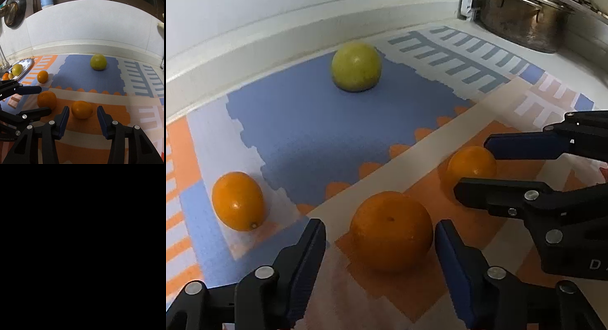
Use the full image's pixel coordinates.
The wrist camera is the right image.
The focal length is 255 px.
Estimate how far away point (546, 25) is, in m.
0.340
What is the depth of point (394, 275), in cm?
12.2
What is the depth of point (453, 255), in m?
0.089
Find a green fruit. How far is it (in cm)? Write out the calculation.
Pixel: (357, 72)
Edges: (330, 66), (382, 66)
Size in pixels = 382 - 330 = 52 px
True size ≈ 4.8 cm
Distance from the camera = focal length * true size / size in pixels = 255 * 4.8 / 52 = 23.5 cm
